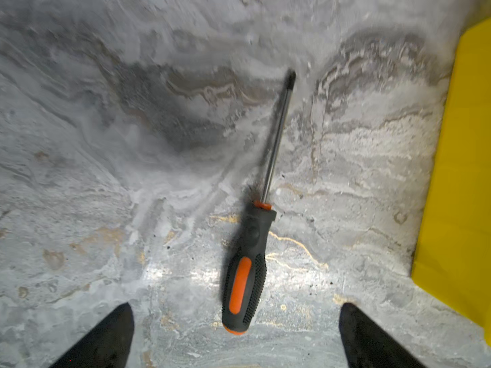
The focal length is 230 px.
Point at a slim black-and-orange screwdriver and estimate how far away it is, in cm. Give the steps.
Pixel: (246, 269)
Edges: (232, 333), (293, 71)
Apparent size = √((293 − 232)² + (333 − 71)²) = 269 px
True size ≈ 19.7 cm
Distance = focal length × true size ÷ apparent size = 230 × 19.7 ÷ 269 = 16.8 cm
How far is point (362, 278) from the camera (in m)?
0.215
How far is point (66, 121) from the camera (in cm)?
16.3
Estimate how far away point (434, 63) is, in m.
0.196
